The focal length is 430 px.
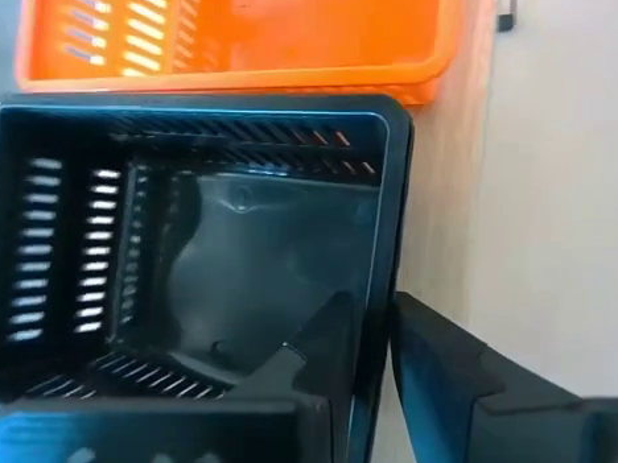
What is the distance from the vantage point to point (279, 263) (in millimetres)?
164

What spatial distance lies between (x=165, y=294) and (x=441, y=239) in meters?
0.12

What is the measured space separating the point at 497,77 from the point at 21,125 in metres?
0.27

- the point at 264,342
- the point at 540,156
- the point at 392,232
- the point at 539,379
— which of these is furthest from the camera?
the point at 540,156

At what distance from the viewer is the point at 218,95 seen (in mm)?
119

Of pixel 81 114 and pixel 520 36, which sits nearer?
pixel 81 114

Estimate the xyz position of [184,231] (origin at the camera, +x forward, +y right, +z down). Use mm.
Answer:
(185, -53, 0)

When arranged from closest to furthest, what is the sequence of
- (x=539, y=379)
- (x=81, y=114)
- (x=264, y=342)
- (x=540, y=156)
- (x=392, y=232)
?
1. (x=539, y=379)
2. (x=392, y=232)
3. (x=81, y=114)
4. (x=264, y=342)
5. (x=540, y=156)

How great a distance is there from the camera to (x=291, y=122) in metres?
0.11

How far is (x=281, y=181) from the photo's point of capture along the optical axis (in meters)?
0.17

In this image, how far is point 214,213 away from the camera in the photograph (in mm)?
178

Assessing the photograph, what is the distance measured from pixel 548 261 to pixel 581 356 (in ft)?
0.20

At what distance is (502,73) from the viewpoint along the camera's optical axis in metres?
0.28

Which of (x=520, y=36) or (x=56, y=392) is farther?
(x=520, y=36)

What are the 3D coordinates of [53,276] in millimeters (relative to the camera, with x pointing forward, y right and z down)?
(176, -102, 18)

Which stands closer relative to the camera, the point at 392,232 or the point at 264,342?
the point at 392,232

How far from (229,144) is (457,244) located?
3.36 inches

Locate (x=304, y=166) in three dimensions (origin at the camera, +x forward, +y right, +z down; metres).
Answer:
(0.154, -0.001, -0.023)

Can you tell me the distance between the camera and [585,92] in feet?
0.84

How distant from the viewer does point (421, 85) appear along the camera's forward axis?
144 mm

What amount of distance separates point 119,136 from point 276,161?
6.1cm

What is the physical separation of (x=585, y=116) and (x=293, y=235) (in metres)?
0.21

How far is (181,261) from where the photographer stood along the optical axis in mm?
185
